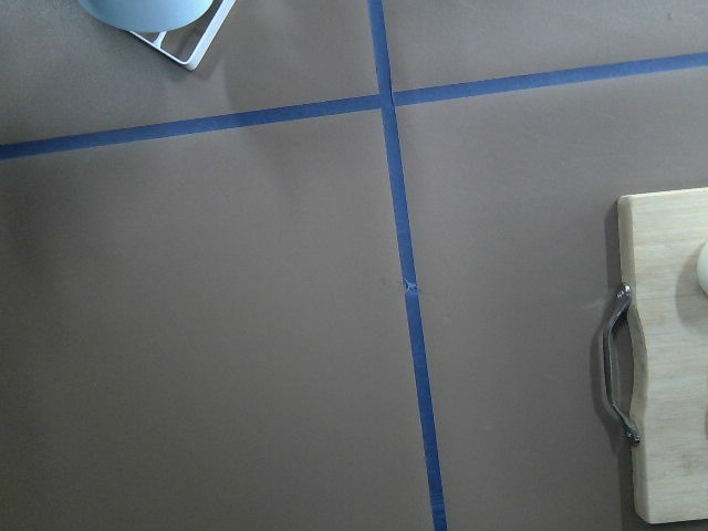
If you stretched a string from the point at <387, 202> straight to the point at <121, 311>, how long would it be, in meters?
around 0.21 m
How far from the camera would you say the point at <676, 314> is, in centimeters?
around 36 cm
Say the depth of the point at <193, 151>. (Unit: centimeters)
around 36 cm
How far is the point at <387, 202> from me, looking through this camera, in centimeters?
around 37 cm
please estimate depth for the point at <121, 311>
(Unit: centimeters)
around 37 cm
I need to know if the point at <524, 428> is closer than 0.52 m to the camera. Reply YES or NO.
YES
